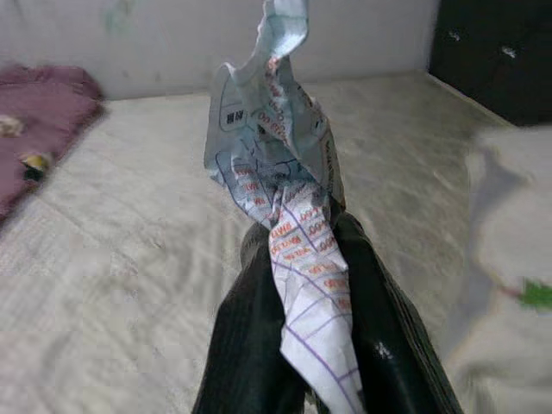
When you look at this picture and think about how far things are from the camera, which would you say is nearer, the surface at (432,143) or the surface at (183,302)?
The surface at (183,302).

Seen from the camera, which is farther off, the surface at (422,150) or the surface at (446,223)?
The surface at (422,150).

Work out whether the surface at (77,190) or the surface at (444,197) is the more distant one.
The surface at (77,190).

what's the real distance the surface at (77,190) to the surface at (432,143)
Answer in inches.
34.4 inches.

